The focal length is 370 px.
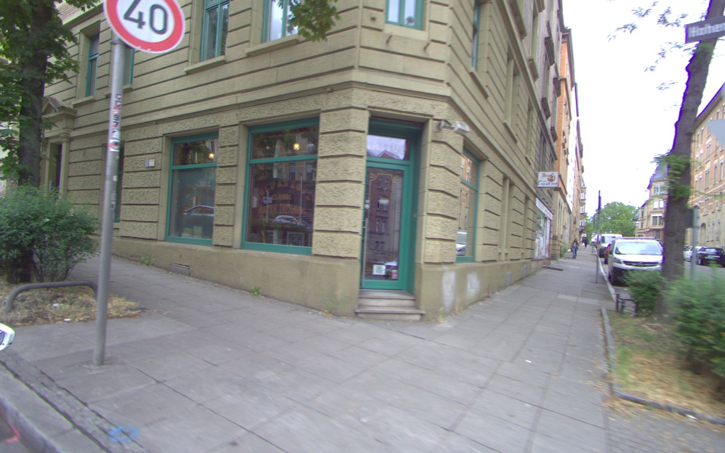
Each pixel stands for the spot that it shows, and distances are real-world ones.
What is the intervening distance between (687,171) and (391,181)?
6.41m

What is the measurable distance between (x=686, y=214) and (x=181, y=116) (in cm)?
986

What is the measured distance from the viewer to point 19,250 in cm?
407

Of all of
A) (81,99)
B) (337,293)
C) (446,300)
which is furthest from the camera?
(81,99)

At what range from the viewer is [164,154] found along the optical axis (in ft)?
27.5

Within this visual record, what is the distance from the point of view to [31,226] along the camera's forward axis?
4057 mm

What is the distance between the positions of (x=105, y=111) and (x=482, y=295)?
10.6 metres

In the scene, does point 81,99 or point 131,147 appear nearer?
point 131,147

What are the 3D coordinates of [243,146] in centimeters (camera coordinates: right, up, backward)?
(-230, 166, -713)

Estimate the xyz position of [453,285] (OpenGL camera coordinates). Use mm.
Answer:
(1572, -836, -6573)

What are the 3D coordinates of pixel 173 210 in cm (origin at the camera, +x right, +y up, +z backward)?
(-439, 57, -855)

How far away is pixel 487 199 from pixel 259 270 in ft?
17.4

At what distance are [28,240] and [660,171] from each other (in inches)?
364

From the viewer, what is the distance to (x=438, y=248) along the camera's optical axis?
19.8 feet

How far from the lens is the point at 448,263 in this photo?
6568 millimetres

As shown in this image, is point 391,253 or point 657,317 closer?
point 657,317

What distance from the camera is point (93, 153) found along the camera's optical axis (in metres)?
10.0

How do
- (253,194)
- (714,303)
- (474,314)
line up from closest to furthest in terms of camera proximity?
(714,303), (474,314), (253,194)

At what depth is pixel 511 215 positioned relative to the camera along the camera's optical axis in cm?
1161

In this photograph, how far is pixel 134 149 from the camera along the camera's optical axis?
8.92 metres

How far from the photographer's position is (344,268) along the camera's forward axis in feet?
18.5

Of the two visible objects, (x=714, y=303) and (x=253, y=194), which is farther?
(x=253, y=194)

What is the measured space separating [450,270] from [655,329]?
11.9 feet
